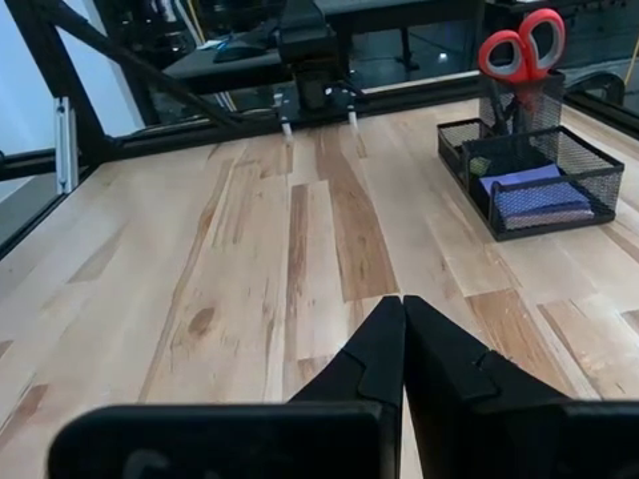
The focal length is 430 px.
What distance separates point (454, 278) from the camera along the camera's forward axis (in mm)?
323

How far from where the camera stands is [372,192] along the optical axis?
467 millimetres

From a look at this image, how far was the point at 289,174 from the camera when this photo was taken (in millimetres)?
541

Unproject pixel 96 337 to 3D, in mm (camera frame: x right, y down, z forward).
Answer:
(-169, 75, 344)

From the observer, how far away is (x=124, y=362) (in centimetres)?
31.7

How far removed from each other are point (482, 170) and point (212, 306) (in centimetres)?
28.2

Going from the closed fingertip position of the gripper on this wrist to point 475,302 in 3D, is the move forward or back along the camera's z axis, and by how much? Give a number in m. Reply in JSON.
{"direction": "forward", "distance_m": 0.190}

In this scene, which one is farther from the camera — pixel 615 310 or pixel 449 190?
pixel 449 190

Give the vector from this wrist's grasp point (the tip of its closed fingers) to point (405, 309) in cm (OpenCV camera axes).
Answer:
(-0.3, -0.3, -1.5)

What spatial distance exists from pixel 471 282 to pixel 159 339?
237 millimetres

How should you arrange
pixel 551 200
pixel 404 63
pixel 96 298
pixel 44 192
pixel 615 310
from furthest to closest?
1. pixel 404 63
2. pixel 44 192
3. pixel 96 298
4. pixel 551 200
5. pixel 615 310

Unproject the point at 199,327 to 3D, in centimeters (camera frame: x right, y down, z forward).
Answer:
(-8.9, 6.6, 33.2)

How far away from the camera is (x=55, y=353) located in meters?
0.34

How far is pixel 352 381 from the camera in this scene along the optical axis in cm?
6.3

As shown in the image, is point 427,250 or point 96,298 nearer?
point 427,250

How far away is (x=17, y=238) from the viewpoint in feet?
1.69

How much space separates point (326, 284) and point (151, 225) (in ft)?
0.79

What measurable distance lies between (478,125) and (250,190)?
280mm

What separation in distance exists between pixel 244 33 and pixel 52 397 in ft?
3.28

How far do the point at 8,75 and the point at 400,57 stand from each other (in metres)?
2.42

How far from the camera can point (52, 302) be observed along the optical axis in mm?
395

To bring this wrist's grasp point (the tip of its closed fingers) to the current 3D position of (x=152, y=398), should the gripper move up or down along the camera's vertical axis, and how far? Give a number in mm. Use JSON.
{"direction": "down", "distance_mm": 83}

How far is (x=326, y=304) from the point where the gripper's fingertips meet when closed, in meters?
0.22

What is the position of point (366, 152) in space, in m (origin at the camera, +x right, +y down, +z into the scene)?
(0.064, -0.115, 0.563)

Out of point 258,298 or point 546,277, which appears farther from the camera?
point 258,298

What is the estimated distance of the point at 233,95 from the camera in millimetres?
947

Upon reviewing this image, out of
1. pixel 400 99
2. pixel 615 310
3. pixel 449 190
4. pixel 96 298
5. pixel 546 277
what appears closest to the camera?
pixel 615 310
